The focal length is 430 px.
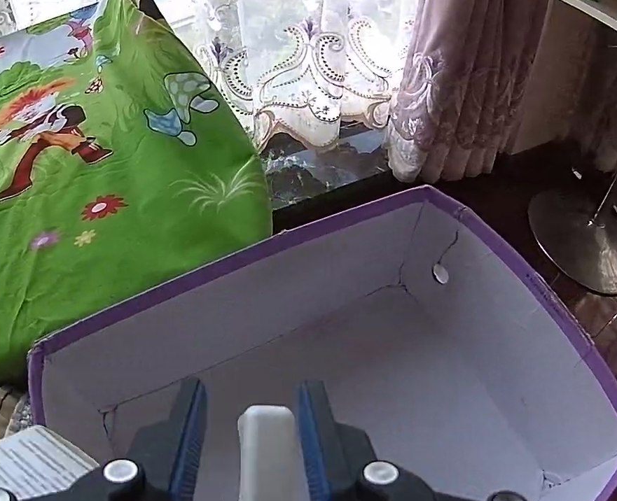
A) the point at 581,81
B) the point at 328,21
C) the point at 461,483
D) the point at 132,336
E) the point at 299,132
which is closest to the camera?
the point at 132,336

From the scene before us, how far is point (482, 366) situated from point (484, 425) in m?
0.049

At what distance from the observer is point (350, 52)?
3.145 feet

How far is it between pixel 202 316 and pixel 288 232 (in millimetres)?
80

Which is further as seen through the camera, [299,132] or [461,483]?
[299,132]

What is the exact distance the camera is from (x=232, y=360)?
33.3cm

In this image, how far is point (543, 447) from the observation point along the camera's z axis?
10.85 inches

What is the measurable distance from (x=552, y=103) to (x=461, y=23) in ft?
2.059

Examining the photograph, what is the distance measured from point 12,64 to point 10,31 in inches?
4.34

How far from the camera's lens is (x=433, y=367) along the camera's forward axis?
33.9 cm

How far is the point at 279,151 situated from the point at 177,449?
3.650 ft

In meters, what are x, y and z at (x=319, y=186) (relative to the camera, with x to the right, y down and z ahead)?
(0.028, -0.165, 1.104)

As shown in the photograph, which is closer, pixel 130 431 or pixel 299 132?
pixel 130 431

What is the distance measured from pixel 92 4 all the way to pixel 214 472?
0.737 metres

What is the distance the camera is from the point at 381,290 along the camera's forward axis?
388 mm

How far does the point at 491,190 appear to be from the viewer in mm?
1258

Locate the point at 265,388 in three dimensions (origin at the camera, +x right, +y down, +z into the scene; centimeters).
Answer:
(-3.2, 10.6, 31.9)

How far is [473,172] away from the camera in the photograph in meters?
1.152

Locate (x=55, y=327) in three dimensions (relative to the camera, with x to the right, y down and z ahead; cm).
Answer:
(-15.5, 4.7, 23.0)

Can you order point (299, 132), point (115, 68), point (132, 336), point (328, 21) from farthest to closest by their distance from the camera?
point (299, 132)
point (328, 21)
point (115, 68)
point (132, 336)

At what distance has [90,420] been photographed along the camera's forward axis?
26.0 centimetres

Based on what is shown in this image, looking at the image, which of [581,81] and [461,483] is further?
[581,81]

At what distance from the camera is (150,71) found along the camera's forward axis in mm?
374
